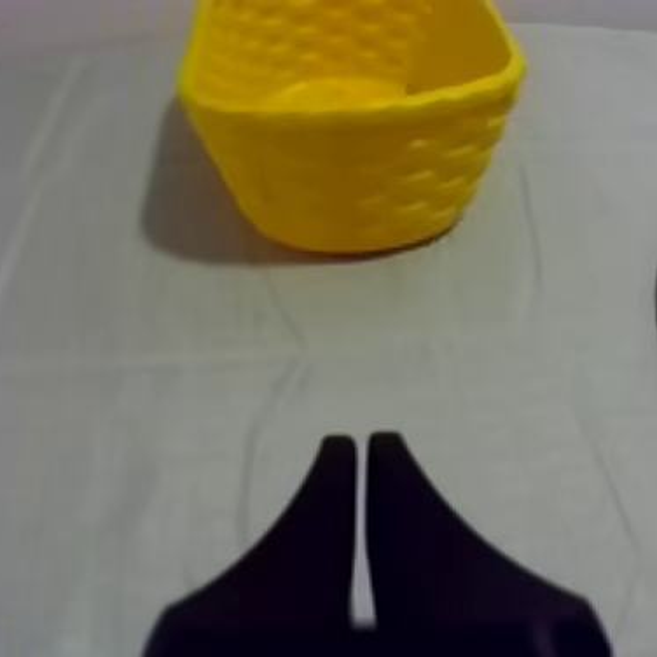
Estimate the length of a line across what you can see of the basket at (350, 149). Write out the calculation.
Physical size ≈ 16.7 cm
Opposite edges: (193, 127), (504, 127)
Apparent size = 504 - 193 = 311 px
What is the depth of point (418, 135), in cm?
32.8
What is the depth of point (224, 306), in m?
0.386
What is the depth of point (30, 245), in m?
0.431
